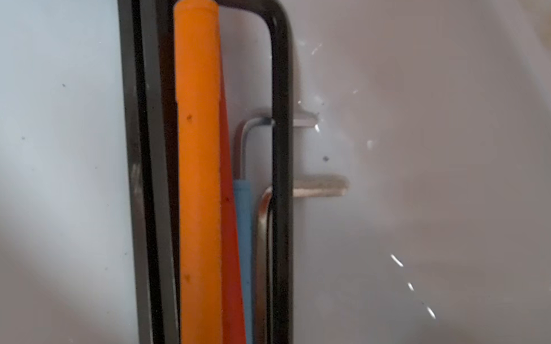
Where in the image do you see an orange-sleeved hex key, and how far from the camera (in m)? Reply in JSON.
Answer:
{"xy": [200, 170], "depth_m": 0.088}

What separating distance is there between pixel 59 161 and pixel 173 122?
40 mm

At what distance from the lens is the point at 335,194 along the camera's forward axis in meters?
0.147

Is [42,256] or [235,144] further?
[235,144]

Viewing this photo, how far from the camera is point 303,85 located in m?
0.147

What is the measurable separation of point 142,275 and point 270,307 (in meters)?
0.044

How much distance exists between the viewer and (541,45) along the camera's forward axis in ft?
0.646

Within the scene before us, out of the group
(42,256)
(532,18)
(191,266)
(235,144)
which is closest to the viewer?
(191,266)

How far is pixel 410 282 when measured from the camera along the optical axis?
0.156 metres

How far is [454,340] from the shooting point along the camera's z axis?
0.162 metres

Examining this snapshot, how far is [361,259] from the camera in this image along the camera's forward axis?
0.490ft

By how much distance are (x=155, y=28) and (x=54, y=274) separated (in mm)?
77

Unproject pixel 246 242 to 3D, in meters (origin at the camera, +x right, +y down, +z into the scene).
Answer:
(-0.010, 0.022, 0.123)

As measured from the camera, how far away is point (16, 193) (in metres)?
0.104

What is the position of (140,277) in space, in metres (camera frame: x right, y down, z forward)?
(-0.042, 0.031, 0.111)

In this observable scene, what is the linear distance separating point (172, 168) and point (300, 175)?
0.051 m

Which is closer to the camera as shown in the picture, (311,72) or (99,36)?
(99,36)

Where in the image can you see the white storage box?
(534, 170)

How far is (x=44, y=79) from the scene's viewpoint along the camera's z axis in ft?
0.368
